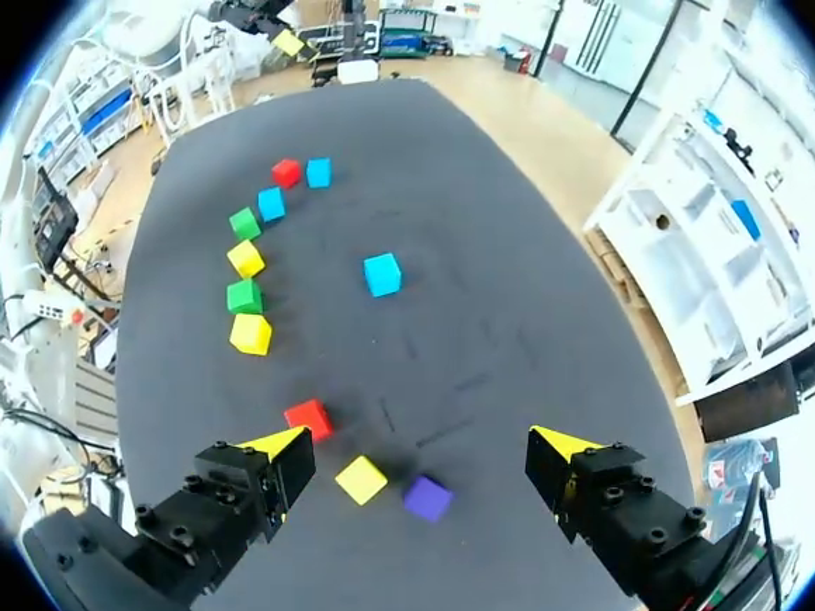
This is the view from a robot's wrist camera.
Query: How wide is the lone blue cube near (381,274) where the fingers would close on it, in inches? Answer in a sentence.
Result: The lone blue cube near (381,274) has a width of 1.3 in.
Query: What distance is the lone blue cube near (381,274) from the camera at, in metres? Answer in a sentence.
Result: The lone blue cube near (381,274) lies at roughly 0.288 m from the camera.
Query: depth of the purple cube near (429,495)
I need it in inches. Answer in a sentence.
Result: The z-distance from the camera to the purple cube near (429,495) is 8.2 in.
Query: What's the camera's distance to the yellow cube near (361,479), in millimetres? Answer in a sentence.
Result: The yellow cube near (361,479) has a depth from the camera of 208 mm.
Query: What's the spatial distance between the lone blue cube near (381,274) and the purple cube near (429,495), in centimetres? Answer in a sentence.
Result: Measured point to point, the lone blue cube near (381,274) and the purple cube near (429,495) are 20.7 cm apart.
